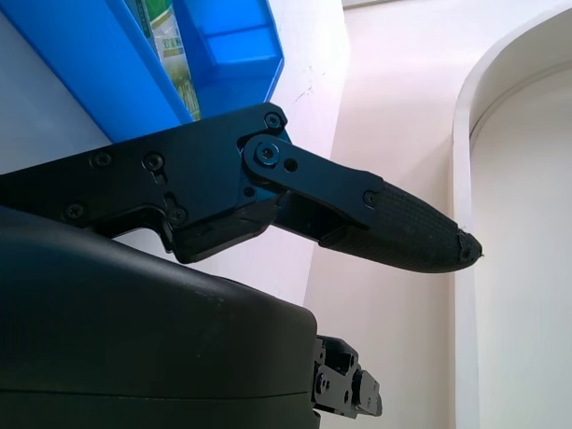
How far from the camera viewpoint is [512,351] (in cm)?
57.8

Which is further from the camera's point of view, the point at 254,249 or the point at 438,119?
the point at 438,119

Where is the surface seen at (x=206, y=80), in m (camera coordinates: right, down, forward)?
(-0.063, -0.106, 0.293)

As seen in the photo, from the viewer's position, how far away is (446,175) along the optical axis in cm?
71.2

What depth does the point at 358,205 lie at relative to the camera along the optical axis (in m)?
0.09

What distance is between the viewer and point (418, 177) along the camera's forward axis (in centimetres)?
73.1

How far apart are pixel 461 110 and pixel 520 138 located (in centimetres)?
17.5

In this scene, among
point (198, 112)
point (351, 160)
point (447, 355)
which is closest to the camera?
point (198, 112)

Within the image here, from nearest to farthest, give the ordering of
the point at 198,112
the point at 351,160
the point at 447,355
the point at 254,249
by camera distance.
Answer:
1. the point at 198,112
2. the point at 254,249
3. the point at 447,355
4. the point at 351,160

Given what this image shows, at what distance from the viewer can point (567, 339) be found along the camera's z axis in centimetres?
55.9

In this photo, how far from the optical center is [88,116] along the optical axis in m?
0.22

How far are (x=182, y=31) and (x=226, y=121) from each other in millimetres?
231

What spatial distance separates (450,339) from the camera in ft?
1.85

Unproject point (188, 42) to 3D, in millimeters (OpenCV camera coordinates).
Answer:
(-75, -133, 285)

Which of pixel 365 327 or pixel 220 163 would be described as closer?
pixel 220 163

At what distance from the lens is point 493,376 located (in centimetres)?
57.3

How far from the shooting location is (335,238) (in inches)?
3.84

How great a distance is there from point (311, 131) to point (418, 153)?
0.34 meters

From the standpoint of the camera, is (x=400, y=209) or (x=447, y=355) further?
(x=447, y=355)

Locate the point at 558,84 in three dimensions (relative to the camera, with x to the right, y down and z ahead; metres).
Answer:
(0.566, -0.271, 0.748)

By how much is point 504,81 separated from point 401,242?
2.712ft

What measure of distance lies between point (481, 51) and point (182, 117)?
827 mm

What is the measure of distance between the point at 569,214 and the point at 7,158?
0.79 meters
